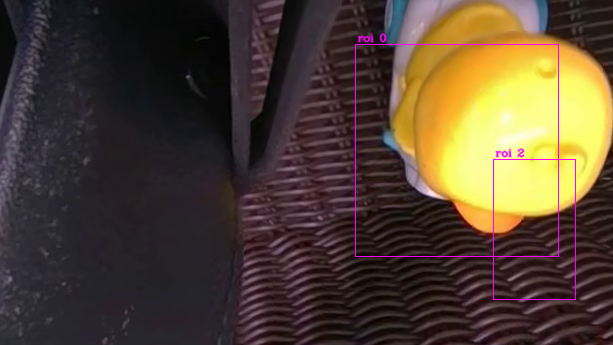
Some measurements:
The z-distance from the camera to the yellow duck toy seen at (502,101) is seventeen centimetres.
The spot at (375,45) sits twenty-eight centimetres from the camera.
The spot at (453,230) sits twenty-nine centimetres from the camera.
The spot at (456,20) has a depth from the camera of twenty-three centimetres.
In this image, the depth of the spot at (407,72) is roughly twenty-four centimetres.
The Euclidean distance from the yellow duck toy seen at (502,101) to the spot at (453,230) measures thirteen centimetres.
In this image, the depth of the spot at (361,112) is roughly twenty-nine centimetres.
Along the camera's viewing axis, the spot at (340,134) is thirty centimetres out.
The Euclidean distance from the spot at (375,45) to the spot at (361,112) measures three centimetres.
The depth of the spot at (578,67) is seventeen centimetres.
